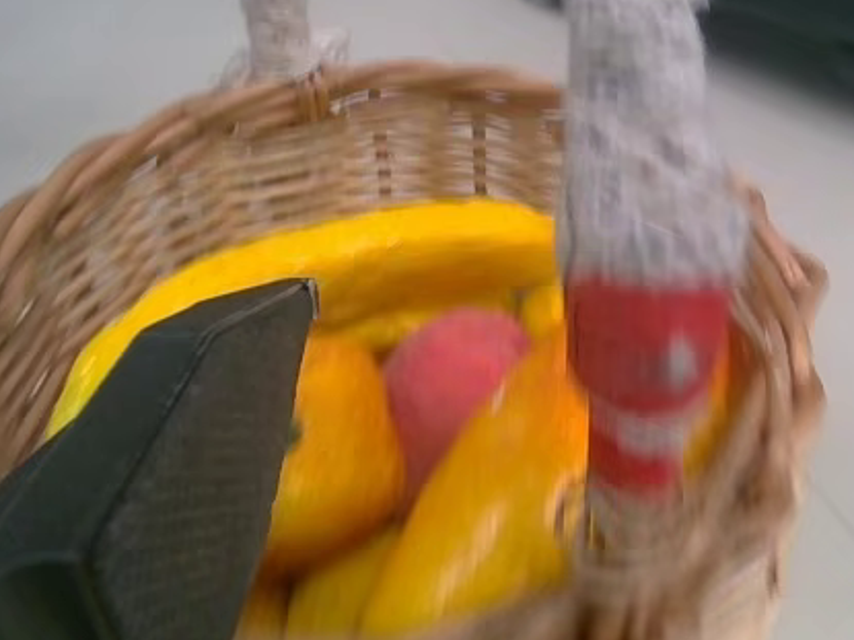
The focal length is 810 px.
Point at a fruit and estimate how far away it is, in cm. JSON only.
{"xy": [342, 470], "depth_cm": 18.5}
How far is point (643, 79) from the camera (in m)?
0.08
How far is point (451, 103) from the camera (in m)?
0.28
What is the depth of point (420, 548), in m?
0.16
